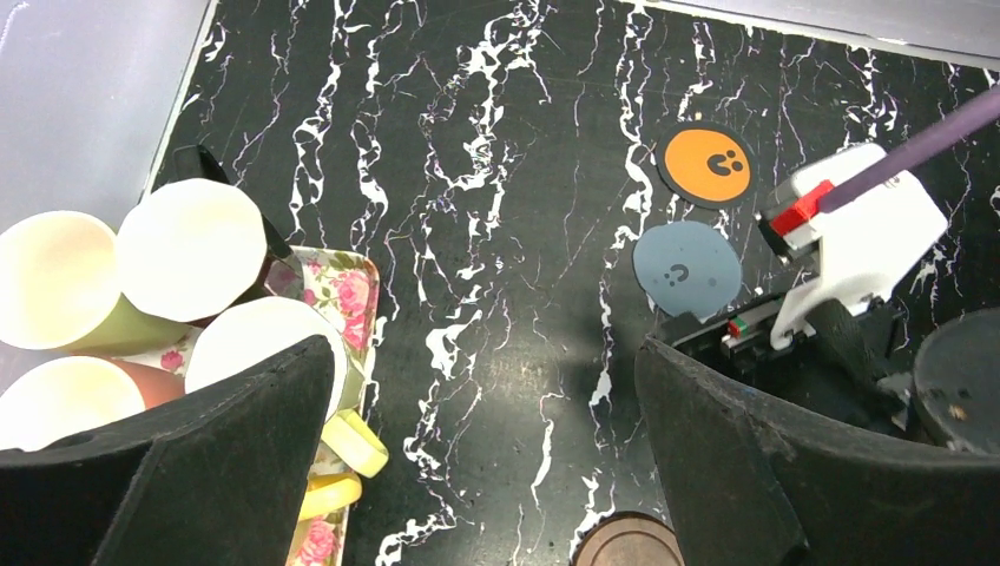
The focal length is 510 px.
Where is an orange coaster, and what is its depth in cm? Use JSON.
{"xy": [706, 168], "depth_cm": 43.7}
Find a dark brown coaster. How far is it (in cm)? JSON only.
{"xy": [630, 541], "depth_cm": 36.0}
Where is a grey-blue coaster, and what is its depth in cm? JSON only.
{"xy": [689, 271], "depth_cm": 41.4}
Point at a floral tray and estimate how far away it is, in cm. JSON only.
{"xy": [339, 294], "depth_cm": 39.4}
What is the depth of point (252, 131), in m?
0.425
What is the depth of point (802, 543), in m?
0.071
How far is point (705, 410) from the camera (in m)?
0.102
